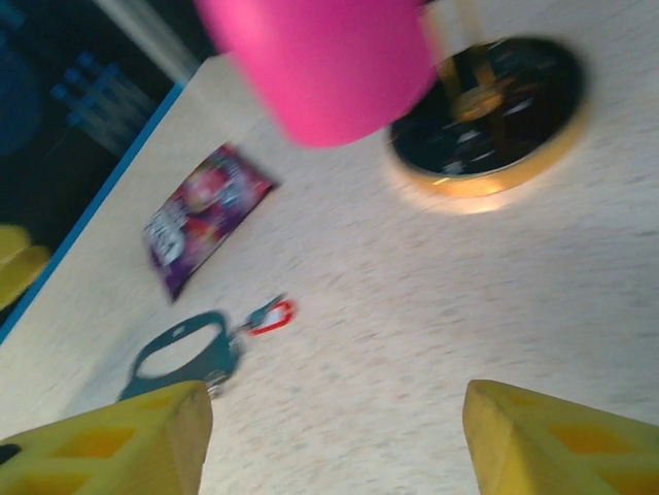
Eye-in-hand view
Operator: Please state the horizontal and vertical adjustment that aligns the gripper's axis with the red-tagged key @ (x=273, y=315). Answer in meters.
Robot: 0.051 m to the left; 0.128 m down
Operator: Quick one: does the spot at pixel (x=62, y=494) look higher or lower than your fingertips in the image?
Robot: lower
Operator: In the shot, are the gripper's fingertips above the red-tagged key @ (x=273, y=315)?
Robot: no
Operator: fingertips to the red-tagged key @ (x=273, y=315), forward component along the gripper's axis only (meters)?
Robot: 0.215 m
